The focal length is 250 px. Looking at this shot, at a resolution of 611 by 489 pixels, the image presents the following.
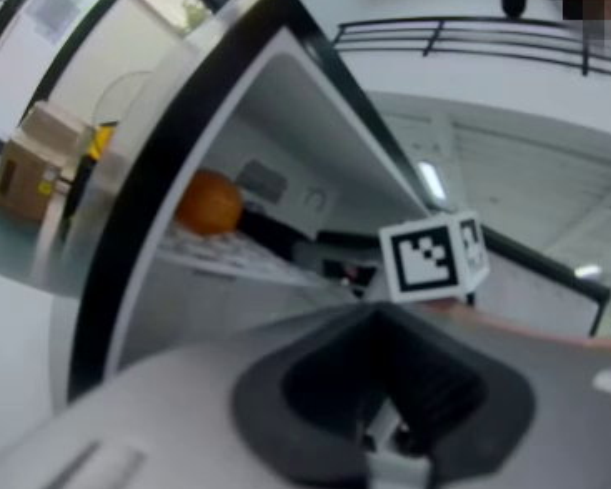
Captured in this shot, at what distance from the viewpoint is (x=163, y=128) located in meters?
0.111

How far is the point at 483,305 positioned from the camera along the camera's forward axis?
35.1cm

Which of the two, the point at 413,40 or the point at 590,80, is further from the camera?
the point at 413,40

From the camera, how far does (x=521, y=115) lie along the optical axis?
1.160 m

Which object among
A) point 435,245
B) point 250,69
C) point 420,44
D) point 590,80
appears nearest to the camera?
point 250,69

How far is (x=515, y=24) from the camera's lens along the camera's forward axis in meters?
1.233

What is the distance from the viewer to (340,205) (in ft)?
1.685

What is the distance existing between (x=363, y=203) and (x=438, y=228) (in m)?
0.303

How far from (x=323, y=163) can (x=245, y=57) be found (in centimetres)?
25.5

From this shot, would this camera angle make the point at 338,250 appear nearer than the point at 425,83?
Yes

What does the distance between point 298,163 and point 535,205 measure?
3.805 meters

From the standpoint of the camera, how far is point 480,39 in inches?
57.64

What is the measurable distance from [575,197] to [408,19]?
9.970ft

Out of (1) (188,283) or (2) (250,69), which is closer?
(2) (250,69)

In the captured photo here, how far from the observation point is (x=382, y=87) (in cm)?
190.2

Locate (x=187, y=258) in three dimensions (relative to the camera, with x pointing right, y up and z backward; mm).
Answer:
(-86, -13, -188)

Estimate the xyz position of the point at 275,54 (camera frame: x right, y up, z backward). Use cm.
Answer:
(-2.3, 10.8, -12.1)

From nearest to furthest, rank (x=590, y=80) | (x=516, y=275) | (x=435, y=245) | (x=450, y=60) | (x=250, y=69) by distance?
(x=250, y=69) < (x=435, y=245) < (x=516, y=275) < (x=590, y=80) < (x=450, y=60)

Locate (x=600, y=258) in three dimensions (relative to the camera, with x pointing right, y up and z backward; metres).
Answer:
(4.924, -0.655, -2.578)

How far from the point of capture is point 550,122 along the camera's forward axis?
40.80 inches

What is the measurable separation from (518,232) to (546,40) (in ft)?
11.647

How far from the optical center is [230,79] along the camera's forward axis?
11.5 cm

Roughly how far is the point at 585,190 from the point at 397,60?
101.98 inches
